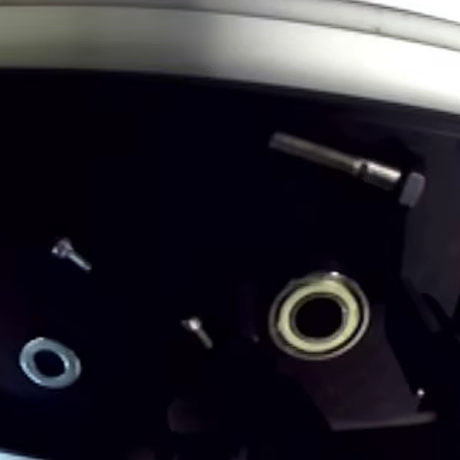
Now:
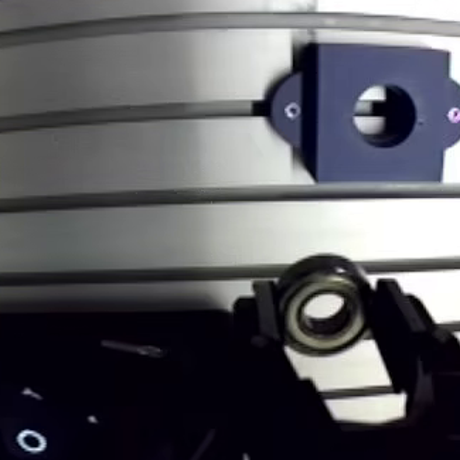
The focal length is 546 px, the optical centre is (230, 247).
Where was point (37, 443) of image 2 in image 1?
[59, 369]
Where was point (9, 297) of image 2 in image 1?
[68, 31]
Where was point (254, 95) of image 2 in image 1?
out of view
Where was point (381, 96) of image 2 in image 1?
out of view
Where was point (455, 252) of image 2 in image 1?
out of view
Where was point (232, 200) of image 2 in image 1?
out of view
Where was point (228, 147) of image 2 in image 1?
out of view
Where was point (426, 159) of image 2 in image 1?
out of view
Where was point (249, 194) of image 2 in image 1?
out of view
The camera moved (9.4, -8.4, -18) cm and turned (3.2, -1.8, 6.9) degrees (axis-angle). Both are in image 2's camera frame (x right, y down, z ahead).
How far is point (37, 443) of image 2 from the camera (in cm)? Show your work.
In image 1: (59, 369)
Lens distortion: too large to triangulate
Depth by eye: about 37.3 cm
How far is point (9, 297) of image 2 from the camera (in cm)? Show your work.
In image 1: (68, 31)
Lens distortion: too large to triangulate
Depth by eye: about 33.6 cm
